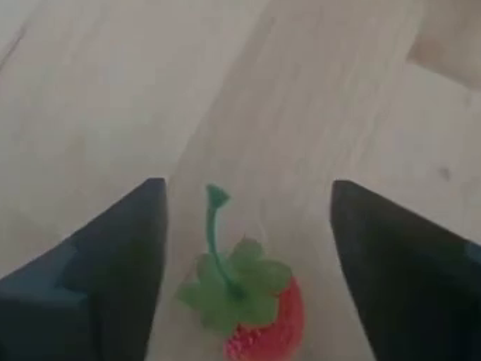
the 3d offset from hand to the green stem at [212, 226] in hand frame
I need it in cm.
Left by 0.7 centimetres / down by 1.2 centimetres / forward by 1.3 centimetres
